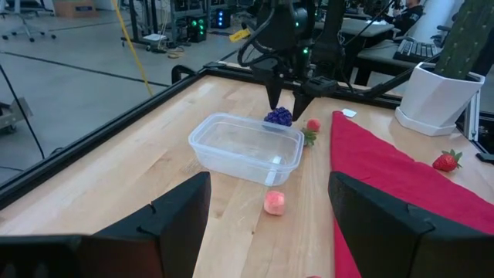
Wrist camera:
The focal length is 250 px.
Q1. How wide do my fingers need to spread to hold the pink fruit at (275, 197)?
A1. 2.6 cm.

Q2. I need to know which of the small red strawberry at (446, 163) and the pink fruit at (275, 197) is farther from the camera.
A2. The small red strawberry.

